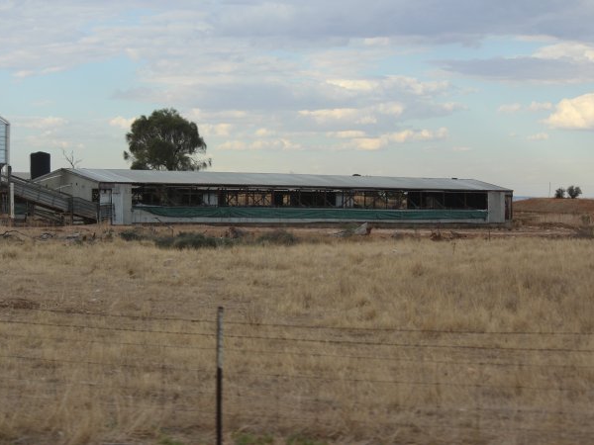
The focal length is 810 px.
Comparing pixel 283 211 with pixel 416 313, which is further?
pixel 283 211

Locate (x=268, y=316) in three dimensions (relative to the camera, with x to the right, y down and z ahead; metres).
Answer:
(-0.53, 1.79, 15.26)

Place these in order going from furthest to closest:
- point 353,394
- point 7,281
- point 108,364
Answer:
point 7,281
point 108,364
point 353,394

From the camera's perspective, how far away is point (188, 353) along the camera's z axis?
11122 mm

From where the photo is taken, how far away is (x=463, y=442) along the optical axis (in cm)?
703

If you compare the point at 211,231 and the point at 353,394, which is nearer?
the point at 353,394

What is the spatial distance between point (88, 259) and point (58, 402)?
1821 cm

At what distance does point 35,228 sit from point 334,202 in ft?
77.7

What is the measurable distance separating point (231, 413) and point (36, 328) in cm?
648

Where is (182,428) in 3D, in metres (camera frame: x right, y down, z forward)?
(-1.05, 1.90, 7.45)

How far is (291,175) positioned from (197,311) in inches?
1962

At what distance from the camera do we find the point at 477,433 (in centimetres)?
725

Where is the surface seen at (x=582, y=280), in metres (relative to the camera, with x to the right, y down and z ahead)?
(6.61, 1.34, 18.70)

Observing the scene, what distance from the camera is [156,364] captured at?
10.5 metres

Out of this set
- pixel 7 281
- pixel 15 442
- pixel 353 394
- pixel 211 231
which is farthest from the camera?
pixel 211 231

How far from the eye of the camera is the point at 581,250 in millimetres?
28675

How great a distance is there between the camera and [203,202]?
183 ft

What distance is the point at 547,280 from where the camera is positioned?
62.0ft

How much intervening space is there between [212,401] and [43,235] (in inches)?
1205

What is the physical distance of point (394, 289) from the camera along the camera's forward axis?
60.4 feet

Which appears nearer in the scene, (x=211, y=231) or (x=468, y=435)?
(x=468, y=435)

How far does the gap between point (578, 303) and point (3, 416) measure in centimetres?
1135

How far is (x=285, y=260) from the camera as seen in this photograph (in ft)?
85.1
